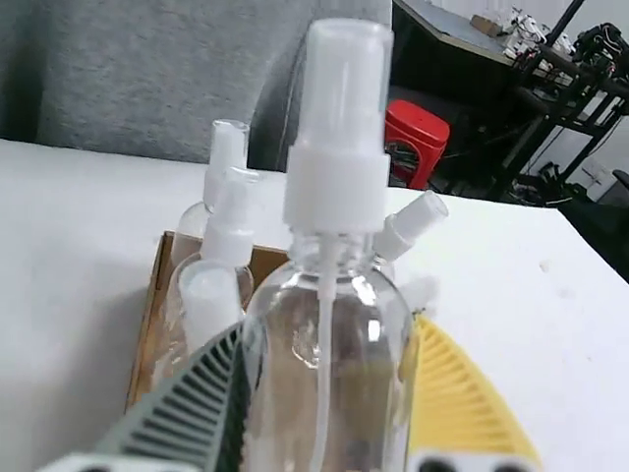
<question>Find the distance between the spot at pixel (236, 238) and the held bottle @ (329, 384). Give it in mm. Digits only.</question>
<answer>109</answer>
<question>What's the depth to the spot at pixel (272, 244) in mm? Digits only.</question>
<answer>383</answer>
<question>The spot at pixel (477, 212) — depth in mm? Digits only.</question>
<answer>542</answer>
<question>need distance the spot at pixel (483, 441) to the spot at pixel (253, 79)
Give it in mm. Digits only.</question>
<answer>389</answer>
<question>Depth ordering question: the spot at pixel (42, 436) in front of the held bottle @ (329, 384) relative to the camera?</question>
<answer>no</answer>
<question>Quick one: depth of the spot at pixel (344, 397) in mm? Digits only.</question>
<answer>92</answer>
<question>Find out if the spot at pixel (253, 79) is farther than 200 millimetres from the camera</question>
<answer>yes</answer>
<question>Any idea how far the spot at pixel (272, 244) is from the spot at pixel (42, 436) in mm? Digits only.</question>
<answer>211</answer>
